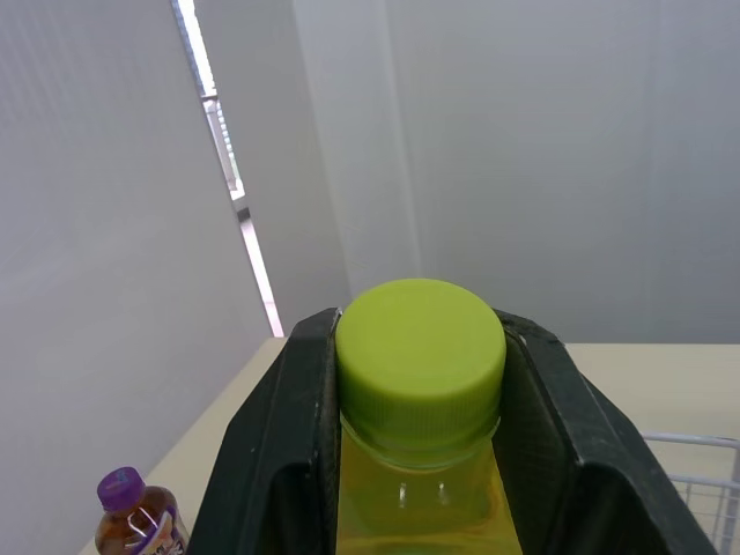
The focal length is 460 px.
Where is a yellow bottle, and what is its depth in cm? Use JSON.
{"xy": [420, 343], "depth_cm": 7.8}
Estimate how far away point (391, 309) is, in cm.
8.4
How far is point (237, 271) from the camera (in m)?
0.846
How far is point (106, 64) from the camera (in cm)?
57.6
